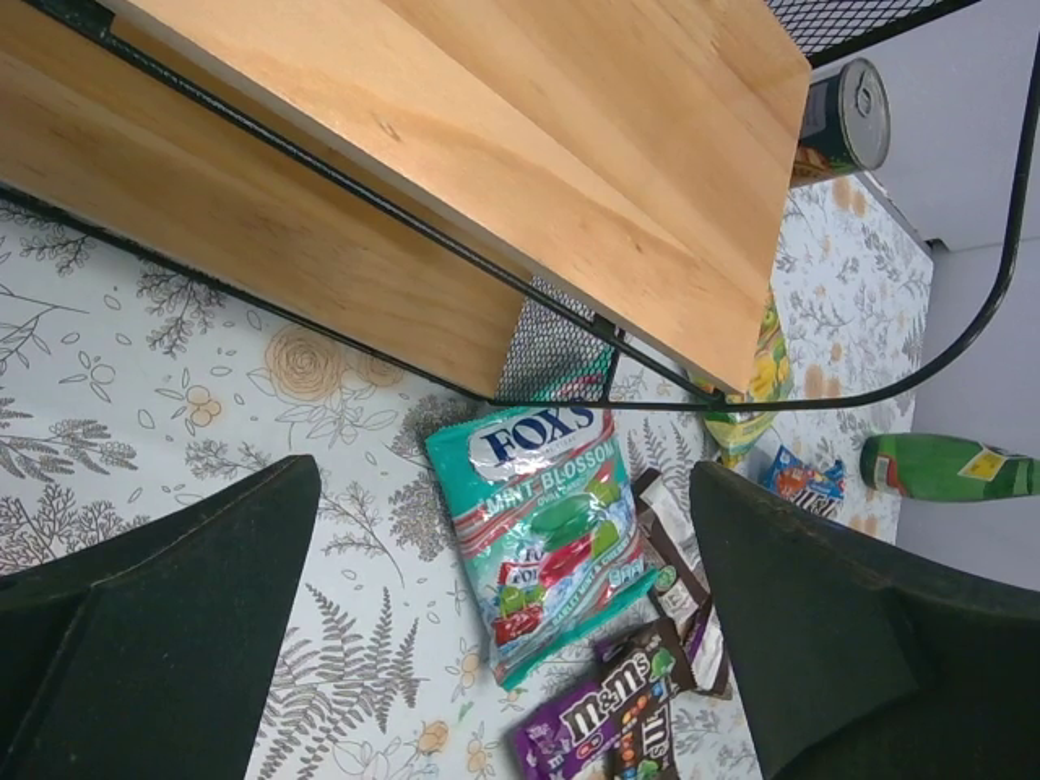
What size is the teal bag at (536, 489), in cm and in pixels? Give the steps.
Physical size ≈ 14.8 cm
Edge pixels: (513, 410), (581, 636)
Apparent size = √((581 - 513)² + (636 - 410)²) = 236 px
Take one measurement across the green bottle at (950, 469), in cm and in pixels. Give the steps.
Physical size ≈ 6.4 cm
Edge pixels: (947, 502), (954, 437)
Apparent size = √((954 - 947)² + (502 - 437)²) = 65 px
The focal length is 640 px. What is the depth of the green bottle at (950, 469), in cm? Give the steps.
Distance from the camera = focal length × physical size / apparent size = 640 × 6.4 / 65 = 63.0 cm
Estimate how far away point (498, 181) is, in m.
0.167
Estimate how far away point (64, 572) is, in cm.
7.9
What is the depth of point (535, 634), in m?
0.372
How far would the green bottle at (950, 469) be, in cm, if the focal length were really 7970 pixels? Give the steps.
Distance from the camera = focal length × physical size / apparent size = 7970 × 6.4 / 65 = 784.7 cm
